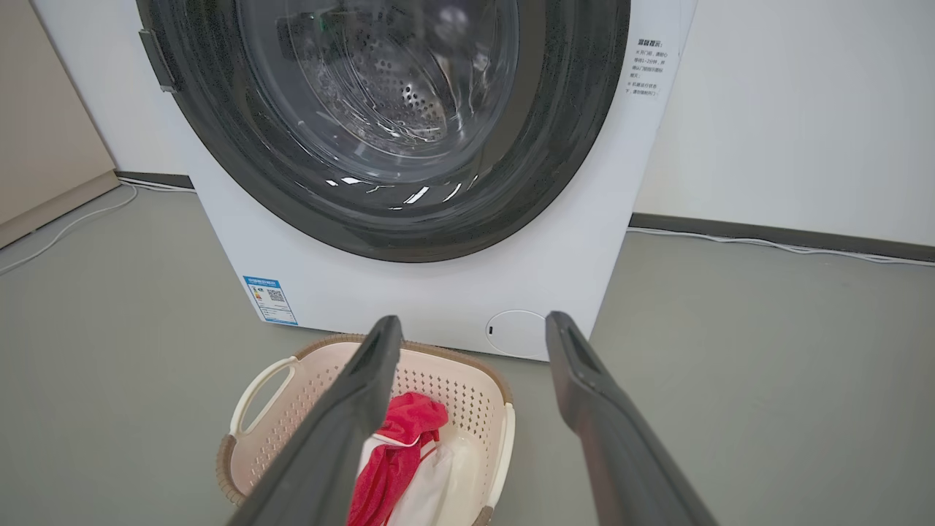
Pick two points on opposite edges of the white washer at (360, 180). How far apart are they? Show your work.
True size ≈ 58.0 cm
Edges: (192, 180), (640, 180)
Size in pixels = 640 − 192 = 448 px
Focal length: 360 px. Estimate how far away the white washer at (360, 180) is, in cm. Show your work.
Depth = focal length × true size ÷ size in pixels = 360 × 58.0 ÷ 448 = 46.6 cm
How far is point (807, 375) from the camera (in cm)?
60.8
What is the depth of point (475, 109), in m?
0.40
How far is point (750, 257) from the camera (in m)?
0.87
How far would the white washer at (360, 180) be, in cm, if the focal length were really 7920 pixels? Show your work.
Depth = focal length × true size ÷ size in pixels = 7920 × 58.0 ÷ 448 = 1025.4 cm
